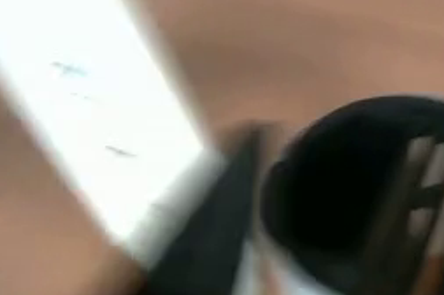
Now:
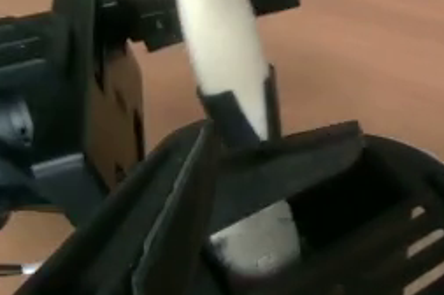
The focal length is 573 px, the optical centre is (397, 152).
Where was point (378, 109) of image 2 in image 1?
hidden
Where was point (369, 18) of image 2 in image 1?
[429, 48]
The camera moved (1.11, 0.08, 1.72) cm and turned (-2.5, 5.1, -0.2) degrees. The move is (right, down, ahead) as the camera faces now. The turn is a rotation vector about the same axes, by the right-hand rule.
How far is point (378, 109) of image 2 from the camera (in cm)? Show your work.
Match in image 1: hidden, so can't triangulate
Depth ~ 60.1 cm
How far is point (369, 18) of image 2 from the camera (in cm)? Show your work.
Match in image 1: (429, 48)
Lens distortion: small
With the camera's turn undone = (429, 48) rotated by (2.5, -5.1, 0.2) degrees = (378, 22)
Shift in x = 378 - 369 = 9 px, too small to triangulate
Depth ~ 70.5 cm
